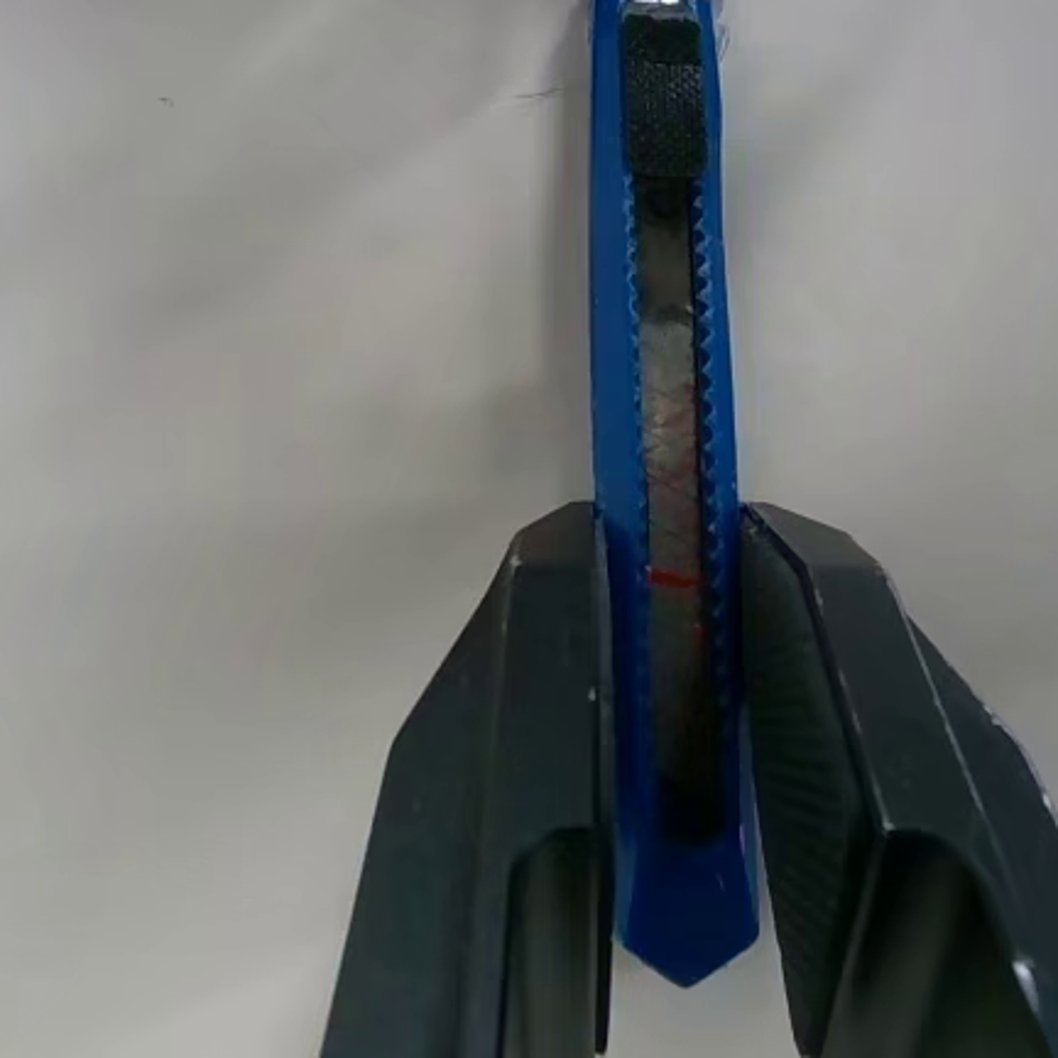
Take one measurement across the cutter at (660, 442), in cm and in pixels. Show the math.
Physical span ≈ 1.4 cm
Edges: (593, 445), (735, 439)
Span in pixels = sqrt((735 - 593)^2 + (445 - 439)^2) = 142 px
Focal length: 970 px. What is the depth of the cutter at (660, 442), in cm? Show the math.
Depth = focal length * physical span / span in pixels = 970 * 1.4 / 142 = 9.6 cm
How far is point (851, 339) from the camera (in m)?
0.113
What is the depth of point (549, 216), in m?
0.112
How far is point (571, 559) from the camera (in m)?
0.077
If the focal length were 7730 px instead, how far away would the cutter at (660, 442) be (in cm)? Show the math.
Depth = focal length * physical span / span in pixels = 7730 * 1.4 / 142 = 76.2 cm
